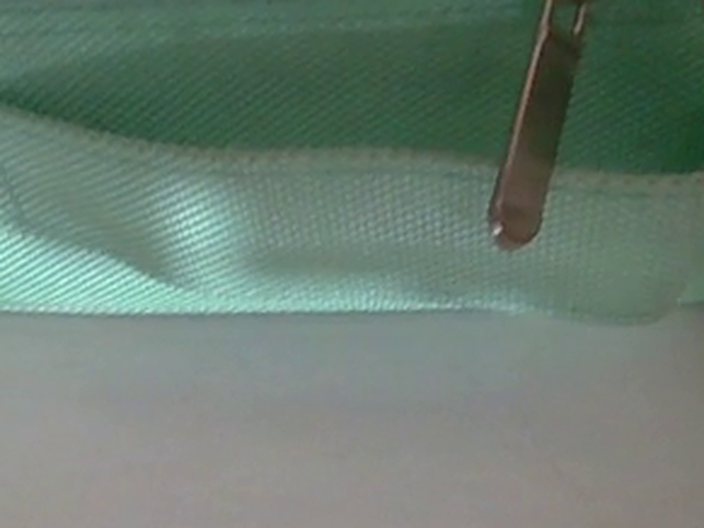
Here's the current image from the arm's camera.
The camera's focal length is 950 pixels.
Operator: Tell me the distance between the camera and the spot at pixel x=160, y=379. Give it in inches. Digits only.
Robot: 7.4
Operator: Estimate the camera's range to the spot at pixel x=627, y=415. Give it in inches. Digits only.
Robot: 7.0
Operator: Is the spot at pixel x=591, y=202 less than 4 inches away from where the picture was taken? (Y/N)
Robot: N
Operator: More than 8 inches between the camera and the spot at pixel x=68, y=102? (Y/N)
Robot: N
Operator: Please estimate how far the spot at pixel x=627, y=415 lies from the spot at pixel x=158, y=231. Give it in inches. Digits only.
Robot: 3.6
